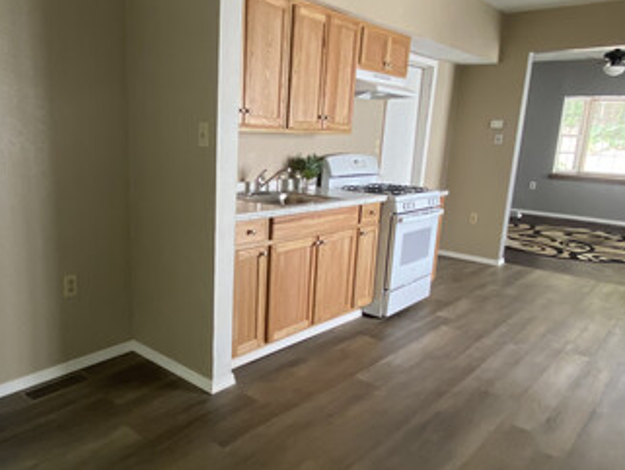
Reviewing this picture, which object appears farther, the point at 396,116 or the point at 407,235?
the point at 396,116

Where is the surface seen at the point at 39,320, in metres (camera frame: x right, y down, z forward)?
(-1.45, 0.45, 2.49)

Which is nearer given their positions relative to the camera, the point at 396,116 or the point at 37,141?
the point at 37,141

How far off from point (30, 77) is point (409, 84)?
3.26 meters

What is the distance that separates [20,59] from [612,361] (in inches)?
151

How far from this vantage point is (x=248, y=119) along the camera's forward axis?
2984 millimetres

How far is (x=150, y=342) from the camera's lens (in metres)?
2.89

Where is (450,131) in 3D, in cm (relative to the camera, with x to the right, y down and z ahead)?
(153, -118, 602)

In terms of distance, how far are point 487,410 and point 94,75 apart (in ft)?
8.84

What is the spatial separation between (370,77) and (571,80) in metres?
6.25

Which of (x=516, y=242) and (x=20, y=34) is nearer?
(x=20, y=34)

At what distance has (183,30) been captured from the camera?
2.41 m

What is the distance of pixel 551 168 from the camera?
9.34m

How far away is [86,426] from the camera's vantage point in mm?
2211

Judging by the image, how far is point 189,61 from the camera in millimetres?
2405

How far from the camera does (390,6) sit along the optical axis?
381 centimetres

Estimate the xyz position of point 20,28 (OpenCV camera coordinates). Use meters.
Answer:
(-1.36, -0.96, 2.21)

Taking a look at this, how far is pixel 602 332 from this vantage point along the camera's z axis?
13.0 ft

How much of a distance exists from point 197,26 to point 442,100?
3.97 m

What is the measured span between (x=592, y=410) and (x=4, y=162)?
10.6 feet

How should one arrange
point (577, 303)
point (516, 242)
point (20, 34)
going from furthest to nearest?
1. point (516, 242)
2. point (577, 303)
3. point (20, 34)

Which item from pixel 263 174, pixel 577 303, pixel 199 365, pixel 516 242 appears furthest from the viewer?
pixel 516 242

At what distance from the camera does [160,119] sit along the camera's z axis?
2.59m
